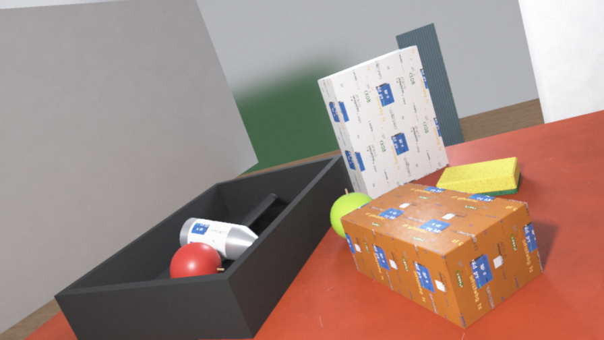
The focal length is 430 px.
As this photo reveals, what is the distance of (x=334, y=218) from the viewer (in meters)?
0.59

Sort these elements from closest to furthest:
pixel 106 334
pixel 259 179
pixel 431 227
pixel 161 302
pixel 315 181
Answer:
1. pixel 431 227
2. pixel 161 302
3. pixel 106 334
4. pixel 315 181
5. pixel 259 179

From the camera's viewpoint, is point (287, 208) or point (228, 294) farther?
point (287, 208)

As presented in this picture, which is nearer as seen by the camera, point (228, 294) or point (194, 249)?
point (228, 294)

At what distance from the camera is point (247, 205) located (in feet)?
2.94

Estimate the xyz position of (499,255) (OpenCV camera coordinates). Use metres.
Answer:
(0.173, 0.075, 0.378)

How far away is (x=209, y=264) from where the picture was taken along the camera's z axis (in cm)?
58.0

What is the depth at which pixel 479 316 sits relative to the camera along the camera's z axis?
1.224 feet

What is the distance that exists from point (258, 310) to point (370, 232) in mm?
153

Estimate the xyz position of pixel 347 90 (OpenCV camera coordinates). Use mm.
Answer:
(72, -126, 686)

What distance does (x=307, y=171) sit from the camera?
2.668 ft

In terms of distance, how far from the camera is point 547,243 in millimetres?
443

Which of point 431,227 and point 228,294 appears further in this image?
point 228,294

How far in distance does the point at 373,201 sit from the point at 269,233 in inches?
5.19

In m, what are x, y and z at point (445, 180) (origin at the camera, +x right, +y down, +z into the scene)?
(0.207, 0.015, 0.624)

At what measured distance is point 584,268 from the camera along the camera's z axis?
389 millimetres

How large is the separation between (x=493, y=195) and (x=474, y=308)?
258 mm

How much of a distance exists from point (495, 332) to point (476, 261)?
58 mm

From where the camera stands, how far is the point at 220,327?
0.48 metres

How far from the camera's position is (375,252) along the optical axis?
458 mm

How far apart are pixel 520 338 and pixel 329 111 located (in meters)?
0.48

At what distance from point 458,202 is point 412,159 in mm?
309

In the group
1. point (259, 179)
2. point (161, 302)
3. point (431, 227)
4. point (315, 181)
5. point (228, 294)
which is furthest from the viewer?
point (259, 179)
